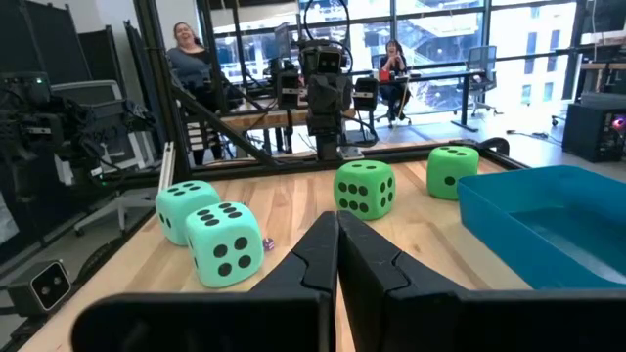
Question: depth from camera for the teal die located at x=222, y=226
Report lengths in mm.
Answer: Roughly 370 mm

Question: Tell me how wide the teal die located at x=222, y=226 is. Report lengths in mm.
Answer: Roughly 82 mm

